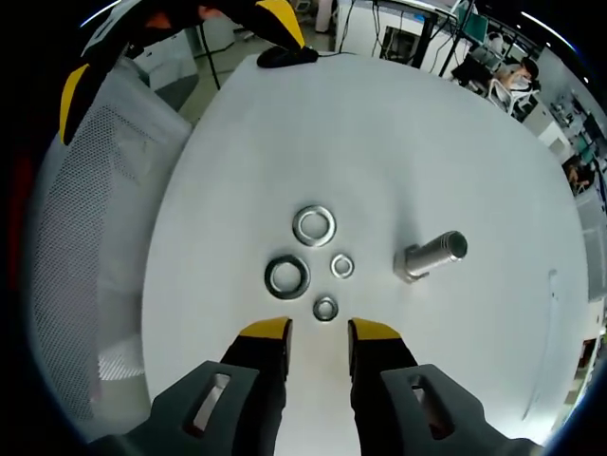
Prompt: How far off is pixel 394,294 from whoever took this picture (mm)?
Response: 148 mm

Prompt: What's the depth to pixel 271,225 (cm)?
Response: 16.7 cm

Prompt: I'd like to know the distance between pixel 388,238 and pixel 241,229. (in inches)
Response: 5.0 in

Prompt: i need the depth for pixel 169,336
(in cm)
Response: 13.2 cm

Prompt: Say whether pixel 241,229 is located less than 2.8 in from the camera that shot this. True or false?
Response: false

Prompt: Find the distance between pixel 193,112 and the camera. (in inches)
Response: 49.9 in

